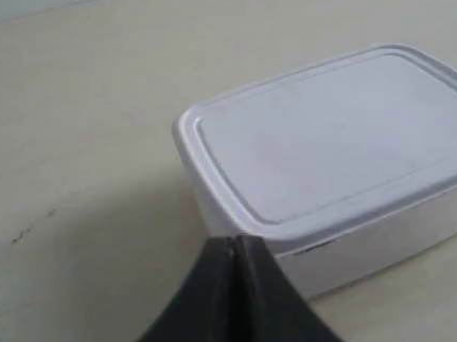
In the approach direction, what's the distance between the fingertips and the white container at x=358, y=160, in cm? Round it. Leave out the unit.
17
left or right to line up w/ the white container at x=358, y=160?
right
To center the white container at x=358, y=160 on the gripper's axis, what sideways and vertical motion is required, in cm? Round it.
right by 7, down by 4
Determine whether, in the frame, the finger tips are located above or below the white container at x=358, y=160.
below
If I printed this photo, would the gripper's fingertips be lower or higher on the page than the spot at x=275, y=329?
higher
